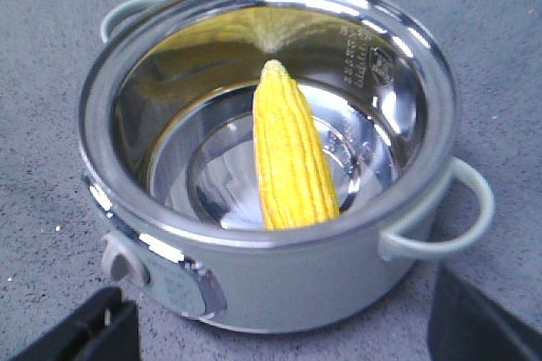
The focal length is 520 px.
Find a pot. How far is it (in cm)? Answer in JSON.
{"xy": [166, 120], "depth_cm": 40.5}
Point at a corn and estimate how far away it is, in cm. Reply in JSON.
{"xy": [298, 195], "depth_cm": 32.6}
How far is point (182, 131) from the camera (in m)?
0.420
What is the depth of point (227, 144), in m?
0.427
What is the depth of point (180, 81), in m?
0.403
